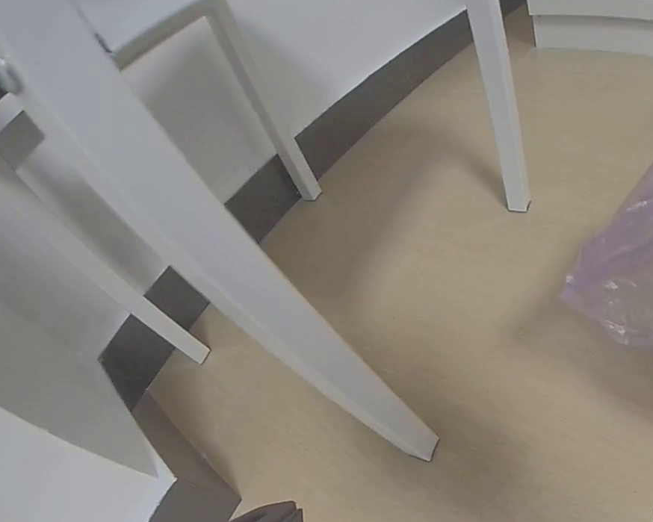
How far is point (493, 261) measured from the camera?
16.80 inches

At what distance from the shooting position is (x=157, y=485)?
0.327 m

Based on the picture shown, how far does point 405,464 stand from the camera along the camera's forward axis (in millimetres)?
323

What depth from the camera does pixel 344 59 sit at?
72.4 cm

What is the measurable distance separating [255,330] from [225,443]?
13.25 inches

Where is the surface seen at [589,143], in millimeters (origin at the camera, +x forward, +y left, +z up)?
(490, -381, 195)

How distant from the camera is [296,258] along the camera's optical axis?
60.8 cm

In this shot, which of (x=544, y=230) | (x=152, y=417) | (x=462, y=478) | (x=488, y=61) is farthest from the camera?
(x=152, y=417)

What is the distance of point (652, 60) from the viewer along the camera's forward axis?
1.914ft

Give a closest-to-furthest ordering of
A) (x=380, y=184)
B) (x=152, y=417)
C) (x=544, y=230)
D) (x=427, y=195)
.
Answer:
1. (x=544, y=230)
2. (x=152, y=417)
3. (x=427, y=195)
4. (x=380, y=184)

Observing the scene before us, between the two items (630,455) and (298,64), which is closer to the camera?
(630,455)

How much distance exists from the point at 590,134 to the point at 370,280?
16.32 inches

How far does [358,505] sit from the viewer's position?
12.58 inches

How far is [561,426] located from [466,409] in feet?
0.298

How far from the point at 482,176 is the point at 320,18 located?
0.416m

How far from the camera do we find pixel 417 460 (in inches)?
12.55

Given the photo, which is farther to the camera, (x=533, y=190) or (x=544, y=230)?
(x=533, y=190)

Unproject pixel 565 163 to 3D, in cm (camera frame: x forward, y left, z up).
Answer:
(48.3, -33.2, 15.4)

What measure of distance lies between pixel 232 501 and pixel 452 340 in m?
0.293

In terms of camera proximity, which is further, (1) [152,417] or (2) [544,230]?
(1) [152,417]

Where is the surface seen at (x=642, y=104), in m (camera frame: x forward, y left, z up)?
(0.500, -0.513, 0.300)

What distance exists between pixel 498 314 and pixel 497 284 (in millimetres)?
41

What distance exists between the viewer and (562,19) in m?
0.697
